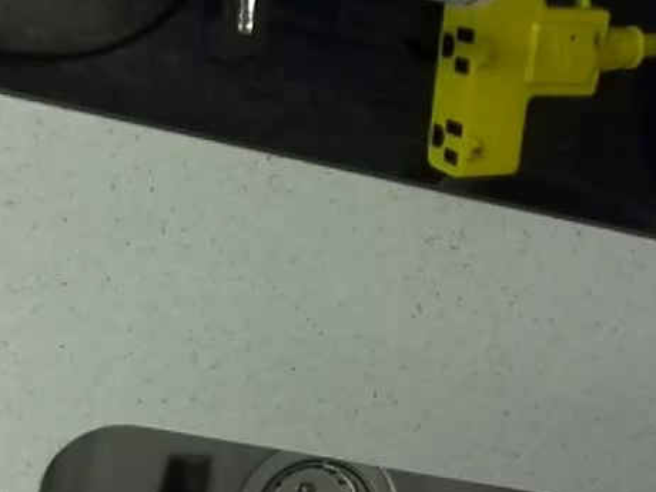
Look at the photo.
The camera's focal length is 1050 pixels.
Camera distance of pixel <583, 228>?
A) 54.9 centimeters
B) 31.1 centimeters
A
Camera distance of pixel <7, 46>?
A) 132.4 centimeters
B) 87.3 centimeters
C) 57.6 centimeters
A
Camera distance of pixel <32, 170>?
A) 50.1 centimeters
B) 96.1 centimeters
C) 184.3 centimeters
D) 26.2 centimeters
A
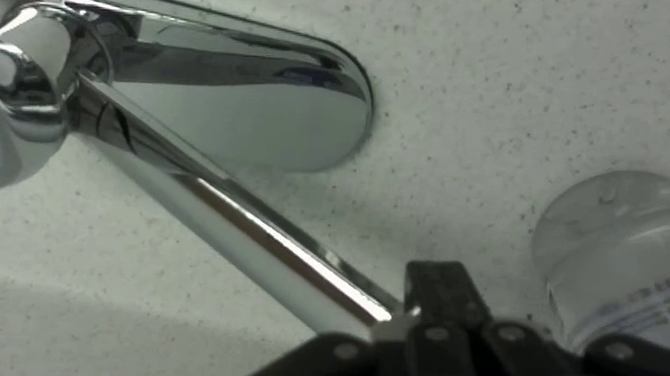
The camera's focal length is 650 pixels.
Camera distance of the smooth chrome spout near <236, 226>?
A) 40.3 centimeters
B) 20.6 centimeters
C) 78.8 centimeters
B
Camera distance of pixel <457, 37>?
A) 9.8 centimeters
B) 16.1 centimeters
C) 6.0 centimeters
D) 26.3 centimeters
D
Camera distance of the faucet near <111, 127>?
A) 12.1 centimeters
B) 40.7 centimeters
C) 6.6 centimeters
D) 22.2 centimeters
D
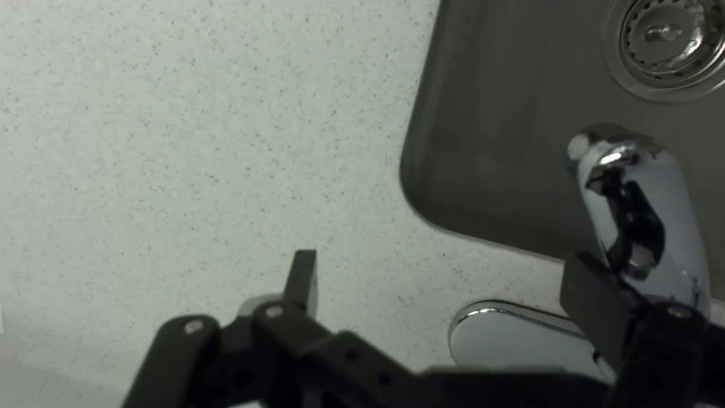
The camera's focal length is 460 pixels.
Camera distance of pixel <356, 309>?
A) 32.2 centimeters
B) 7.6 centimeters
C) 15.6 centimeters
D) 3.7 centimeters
A
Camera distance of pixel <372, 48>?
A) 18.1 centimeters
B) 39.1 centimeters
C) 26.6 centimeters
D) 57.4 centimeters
C
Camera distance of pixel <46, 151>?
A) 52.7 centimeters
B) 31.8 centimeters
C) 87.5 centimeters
B
